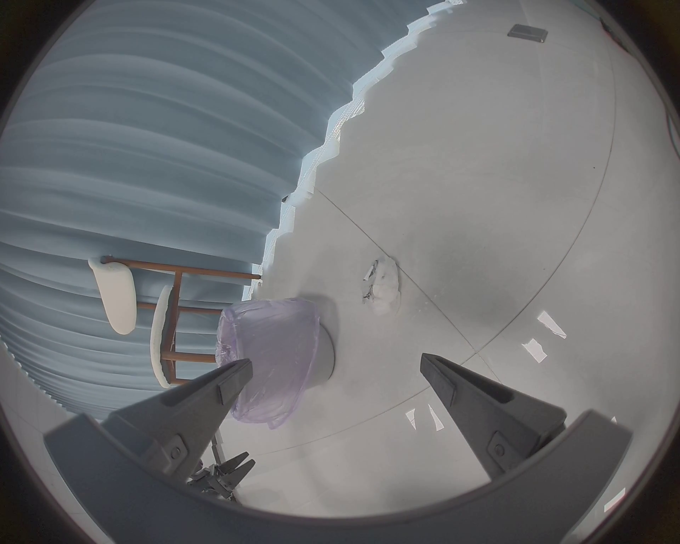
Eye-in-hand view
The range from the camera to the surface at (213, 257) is 75.4 cm.
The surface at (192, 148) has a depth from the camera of 39.8 cm.
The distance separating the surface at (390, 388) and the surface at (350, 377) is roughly 10.8 cm.
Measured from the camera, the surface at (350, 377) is 39.2 cm away.
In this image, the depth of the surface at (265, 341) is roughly 30.4 cm.
